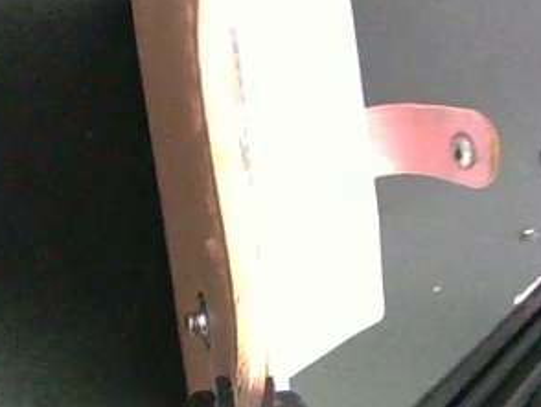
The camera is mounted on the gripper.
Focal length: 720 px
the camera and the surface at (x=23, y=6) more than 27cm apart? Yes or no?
No
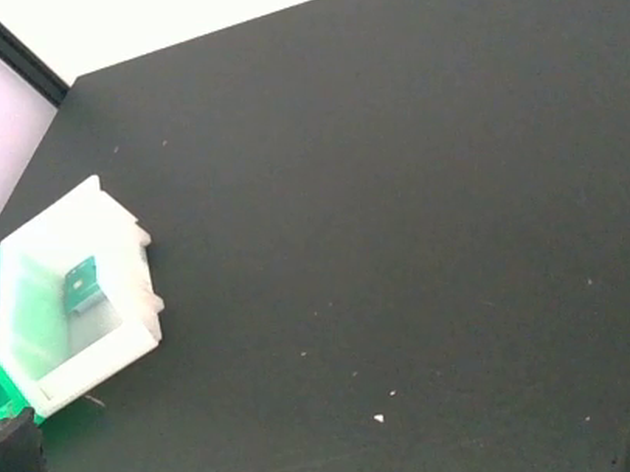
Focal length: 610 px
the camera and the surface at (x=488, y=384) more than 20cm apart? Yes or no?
Yes
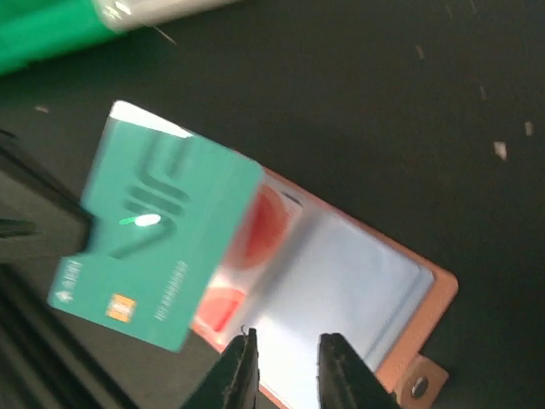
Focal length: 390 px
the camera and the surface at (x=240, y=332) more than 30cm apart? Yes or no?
No
